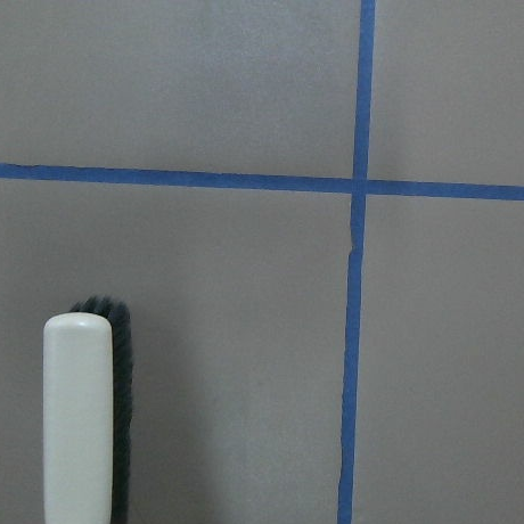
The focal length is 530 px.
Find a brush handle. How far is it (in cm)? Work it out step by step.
Position in the image: (76, 338)
Edge pixels: (43, 430), (112, 430)
Size in the image = 112 − 43 = 69 px
Physical size ≈ 3.8 cm
Distance = focal length × physical size ÷ size in the image = 530 × 3.8 ÷ 69 = 29.2 cm
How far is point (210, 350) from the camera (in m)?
0.362
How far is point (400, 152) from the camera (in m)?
0.363
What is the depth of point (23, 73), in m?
0.352
